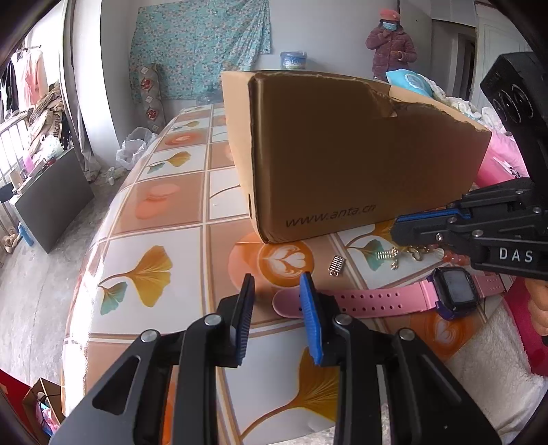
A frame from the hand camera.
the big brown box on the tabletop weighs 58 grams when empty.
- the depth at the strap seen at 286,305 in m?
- Looks like 0.121 metres.
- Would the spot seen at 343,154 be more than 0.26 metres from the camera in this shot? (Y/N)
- N
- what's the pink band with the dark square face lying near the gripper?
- it looks like a watch with a pink strap.
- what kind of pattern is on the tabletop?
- it has square tiles with fan-shaped leaves in orange, yellow and green.
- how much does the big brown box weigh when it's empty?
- it weighs 58 grams when empty.
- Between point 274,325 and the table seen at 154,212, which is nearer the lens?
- The nearer one is point 274,325.
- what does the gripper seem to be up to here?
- it seems to be reaching for or handling the small items on the tabletop.
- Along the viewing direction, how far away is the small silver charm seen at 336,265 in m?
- Close to 0.146 metres.
